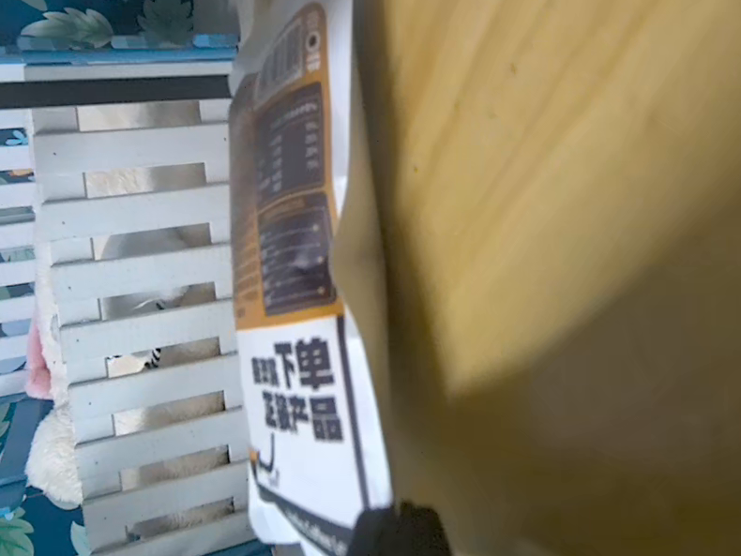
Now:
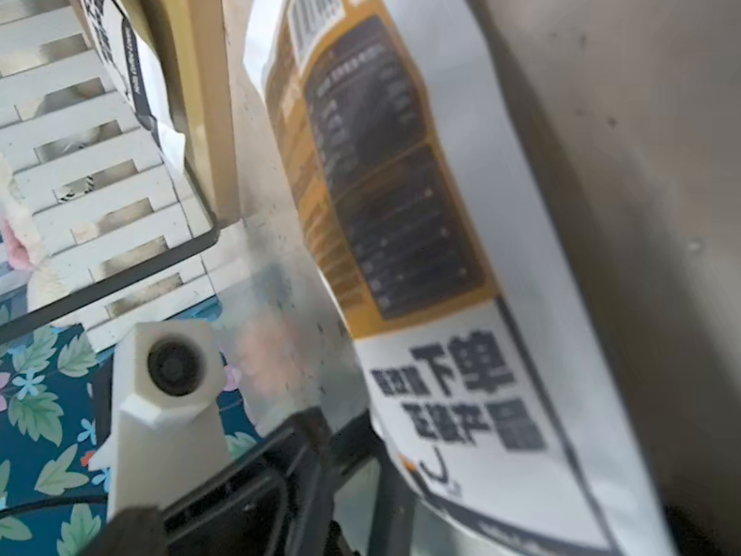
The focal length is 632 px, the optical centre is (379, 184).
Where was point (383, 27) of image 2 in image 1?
moved
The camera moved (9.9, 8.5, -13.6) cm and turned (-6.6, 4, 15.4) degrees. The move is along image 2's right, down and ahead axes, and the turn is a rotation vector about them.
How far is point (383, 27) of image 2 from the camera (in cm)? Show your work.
Same point in image 1: it moved, so can't triangulate
Estimated depth ≈ 9.3 cm
